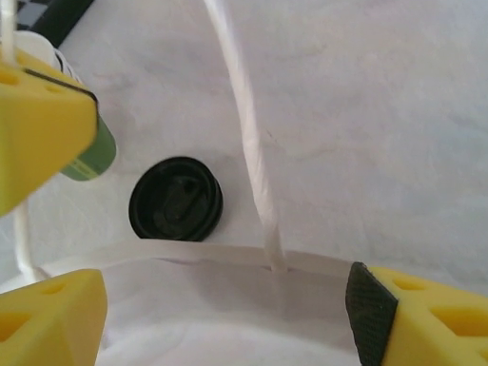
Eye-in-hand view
Lateral offset, tool tip to the loose black lid? Use mm. Return JSON. Positive means right.
Answer: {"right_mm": -47}
Question for the scene: gripper goes 580 millimeters ahead in its facing direction — is the loose black lid still beyond it? Return JSON.
Answer: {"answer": false}
